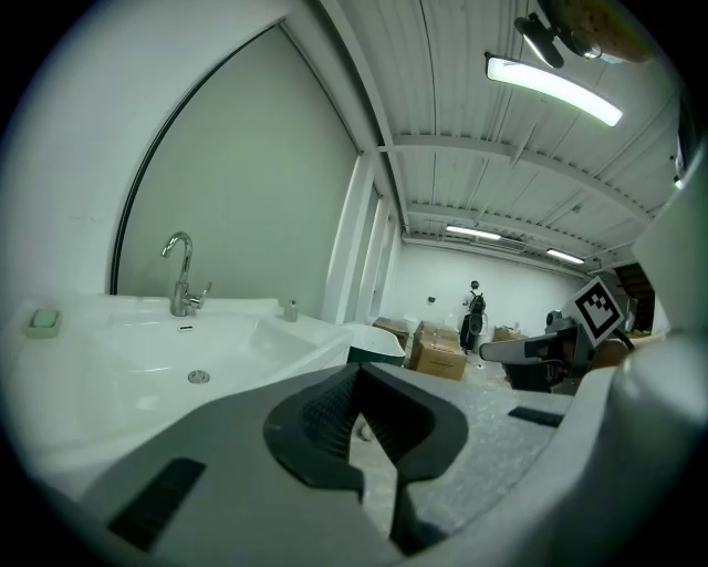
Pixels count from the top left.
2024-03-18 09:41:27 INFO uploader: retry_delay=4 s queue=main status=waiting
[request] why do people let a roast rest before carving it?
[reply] resting lets the juices settle back into the meat so it stays moist when you cut it.
[request] the depth at point (x=417, y=229)? Round it. Reply in plain English.
[reply] Close to 4.6 metres.
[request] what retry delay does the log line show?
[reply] 4 s
[request] How far is the small pale bottle at (x=289, y=309) from me, looking through this camera? Round it. Reply in plain English.
[reply] About 0.7 metres from the camera.
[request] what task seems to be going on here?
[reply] a gripper is being held or moved near a bathroom-style sink, but it isn't clear what the exact task is.
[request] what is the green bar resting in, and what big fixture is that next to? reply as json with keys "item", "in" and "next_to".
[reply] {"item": "green bar", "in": "small dish", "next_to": "sink"}
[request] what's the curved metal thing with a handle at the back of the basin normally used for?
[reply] it's used to turn water on and off and direct it into the basin.
[request] distance between the small pale bottle at (x=289, y=309) and point (x=226, y=256)? Round it. Reply in plain English.
[reply] It's about 0.4 metres.
